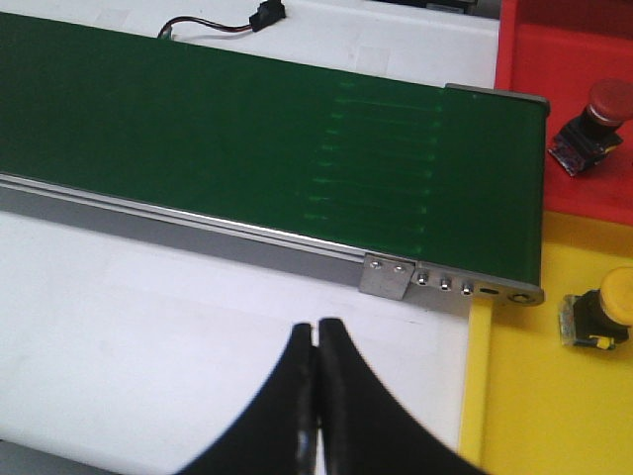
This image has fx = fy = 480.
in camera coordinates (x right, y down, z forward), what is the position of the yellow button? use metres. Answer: (0.176, 0.038, 0.290)
